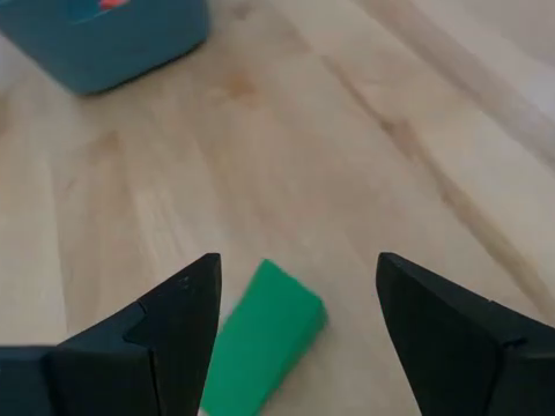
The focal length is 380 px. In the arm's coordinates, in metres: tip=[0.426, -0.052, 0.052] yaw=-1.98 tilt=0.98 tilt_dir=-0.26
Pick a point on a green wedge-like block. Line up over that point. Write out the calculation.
Green wedge-like block: pixel (260, 335)
Spot straight below the gripper: (310, 313)
Offset right in the picture ≈ -0.020 m
Offset up in the picture ≈ -0.004 m
Picture right, in the arm's axes = (cos(yaw), sin(yaw)) = (cos(-1.98), sin(-1.98)) = (-0.398, -0.917)
Picture up, in the arm's axes = (-sin(yaw), cos(yaw)) = (0.917, -0.398)
Move = offset right · picture right + offset up · picture up = -0.020 · (-0.398, -0.917) + (-0.004) · (0.917, -0.398) = (0.004, 0.020) m
New position = tip + move = (0.426, -0.052) + (0.004, 0.020) = (0.430, -0.032) m
Distance to move = √(0.004² + 0.020²) = 0.02040 m
Lined up to begin with (within 0.02 m)? 0.02040 ≥ 0.02, so no
